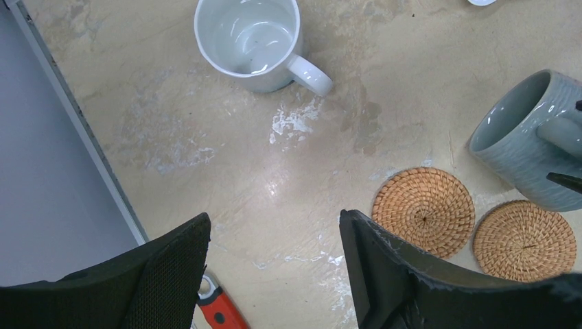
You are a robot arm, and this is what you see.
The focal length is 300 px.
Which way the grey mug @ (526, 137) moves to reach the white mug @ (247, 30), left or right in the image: left.
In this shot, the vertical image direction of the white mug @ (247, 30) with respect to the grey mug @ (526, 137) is up.
